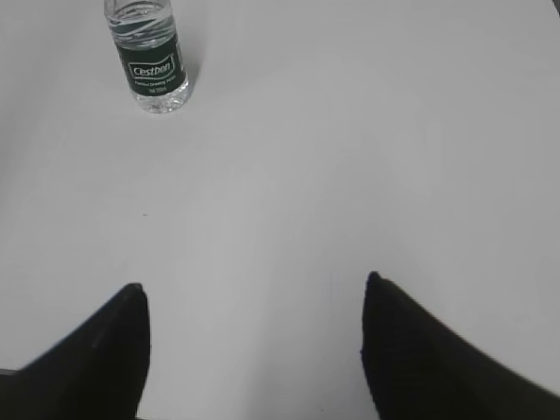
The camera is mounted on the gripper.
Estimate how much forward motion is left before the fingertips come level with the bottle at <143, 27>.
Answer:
about 344 millimetres
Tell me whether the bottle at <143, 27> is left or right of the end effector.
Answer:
left
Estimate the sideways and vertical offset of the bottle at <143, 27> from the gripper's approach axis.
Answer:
93 millimetres left, then 49 millimetres up
